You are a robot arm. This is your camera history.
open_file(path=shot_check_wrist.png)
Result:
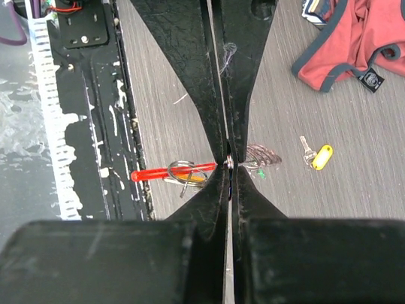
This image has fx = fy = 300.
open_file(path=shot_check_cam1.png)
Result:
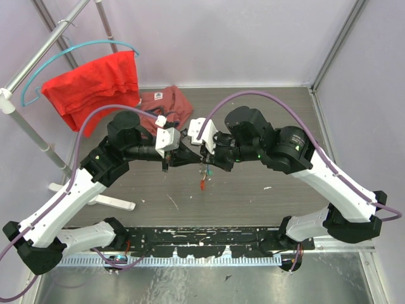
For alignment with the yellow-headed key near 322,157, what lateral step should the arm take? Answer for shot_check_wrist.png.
right: 15.3 cm
